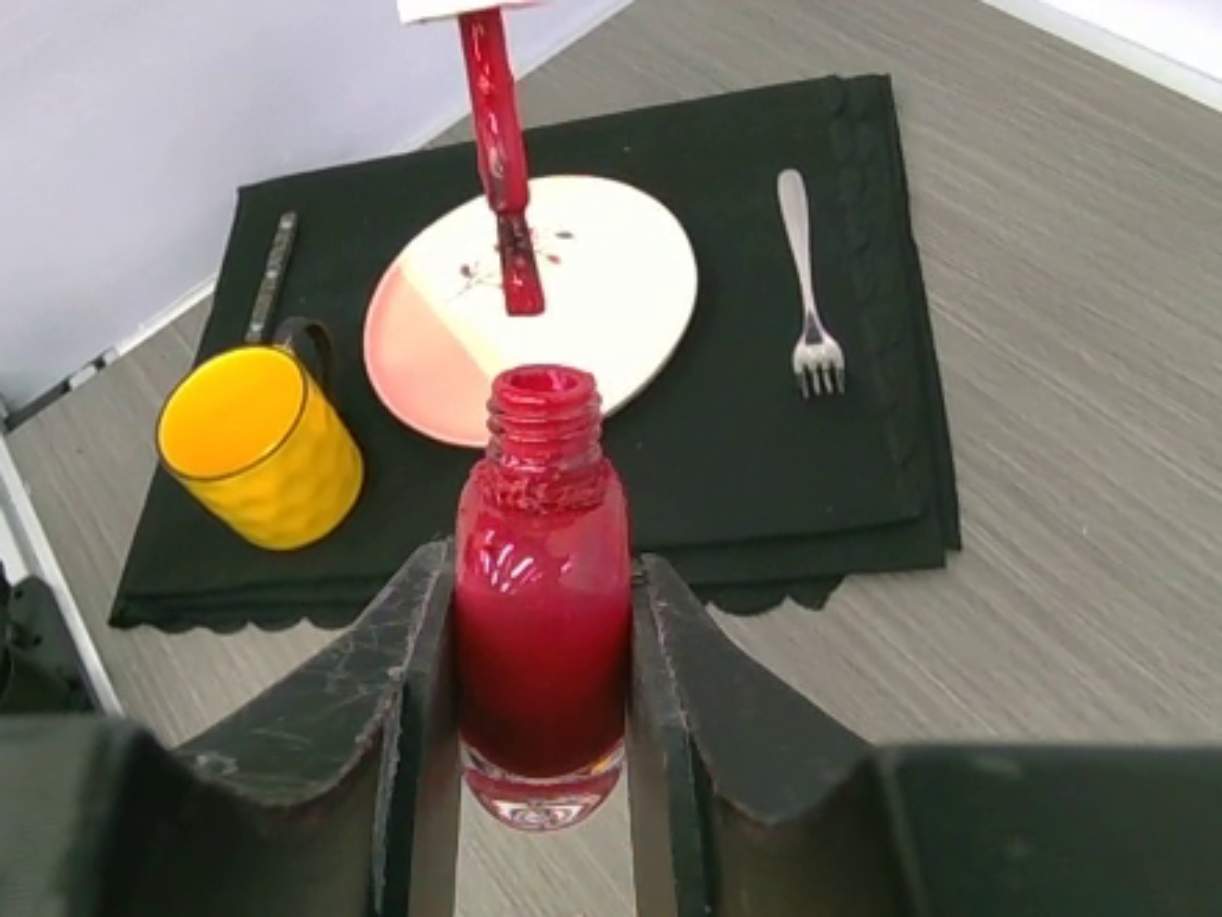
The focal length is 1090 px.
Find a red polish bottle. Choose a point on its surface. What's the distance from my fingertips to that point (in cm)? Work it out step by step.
Where the fingertips would meet: at (550, 580), depth ≈ 14.9 cm
Red polish bottle: at (545, 504), depth ≈ 11.6 cm
Forward = object depth − fingertip depth = 11.6 − 14.9 = -3.3 cm
Right of the fingertips ≈ 0.0 cm
Down from the fingertips ≈ -1.2 cm
Distance = √(forward² + right² + down²) = √((-3.3)² + 0.0² + (-1.2)²) = 3.5 cm
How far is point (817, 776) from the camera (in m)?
0.07
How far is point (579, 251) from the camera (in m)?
0.68
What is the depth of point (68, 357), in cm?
82.8
